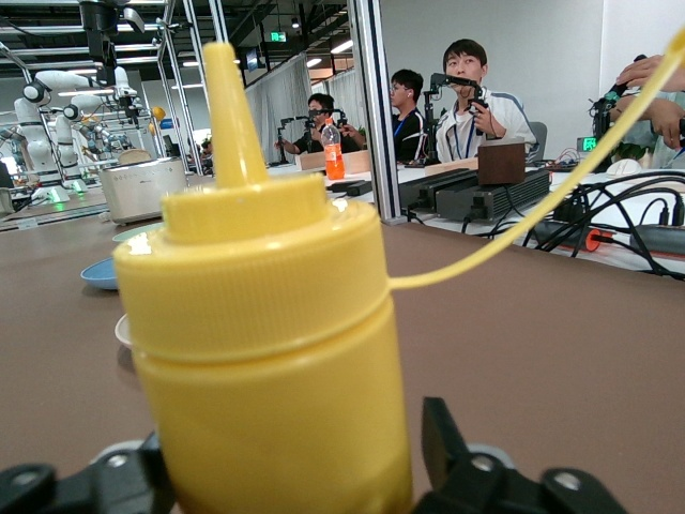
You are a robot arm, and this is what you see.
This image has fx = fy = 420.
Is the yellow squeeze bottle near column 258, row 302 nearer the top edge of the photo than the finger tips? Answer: Yes.
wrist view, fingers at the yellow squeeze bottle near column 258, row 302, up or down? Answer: The gripper should go up.
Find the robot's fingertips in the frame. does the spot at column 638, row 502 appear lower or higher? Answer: In the frame, the spot at column 638, row 502 appears lower than the robot's fingertips.
